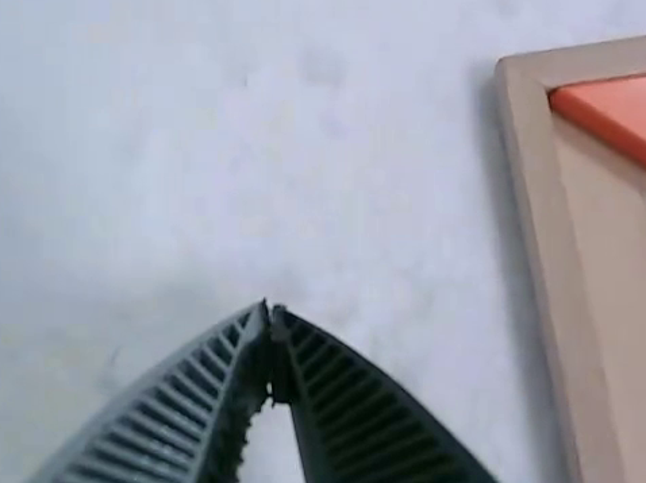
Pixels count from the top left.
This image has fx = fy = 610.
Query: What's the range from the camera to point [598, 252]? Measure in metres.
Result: Approx. 0.145 m
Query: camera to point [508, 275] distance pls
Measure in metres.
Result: Approx. 0.147 m
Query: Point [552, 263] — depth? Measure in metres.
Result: Approx. 0.142 m
